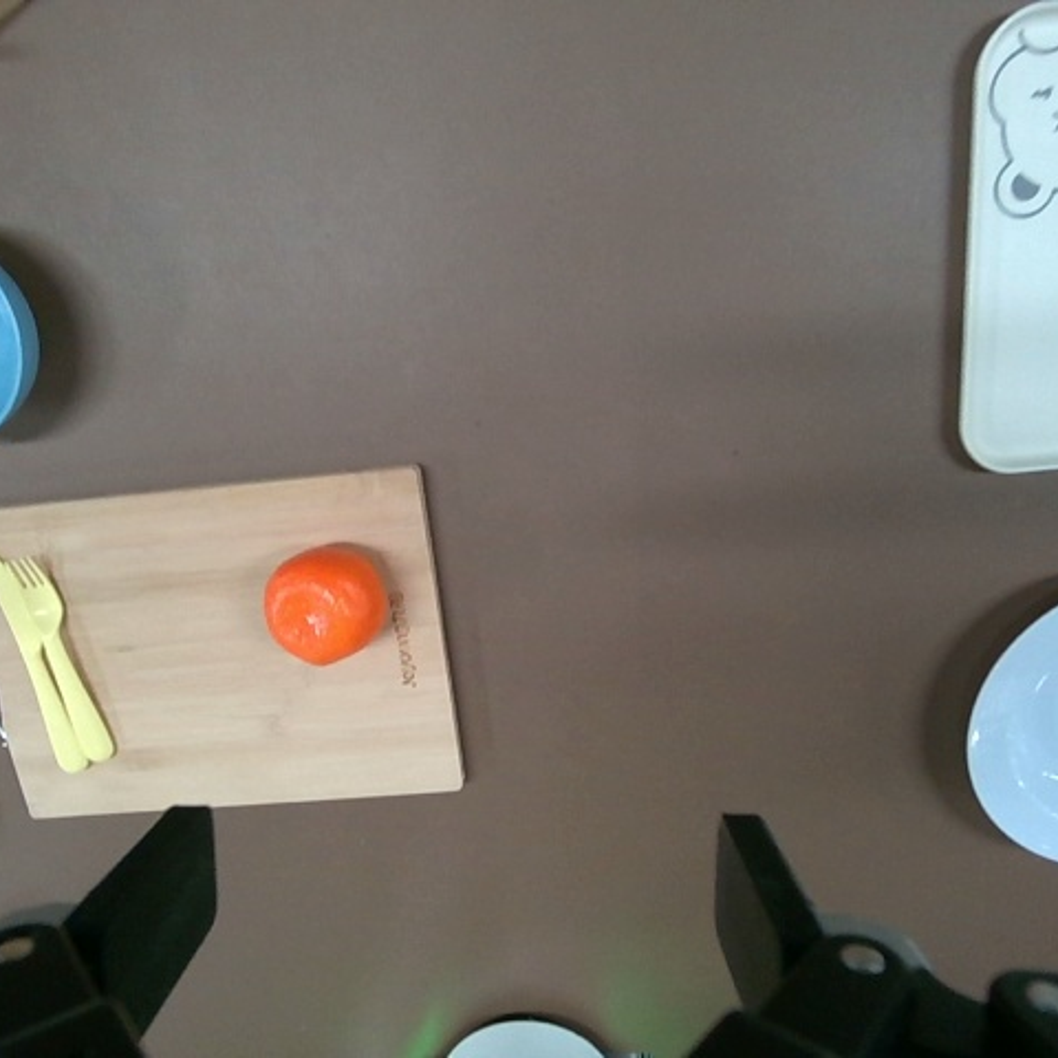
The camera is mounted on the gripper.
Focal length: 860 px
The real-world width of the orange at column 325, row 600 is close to 0.07 m.
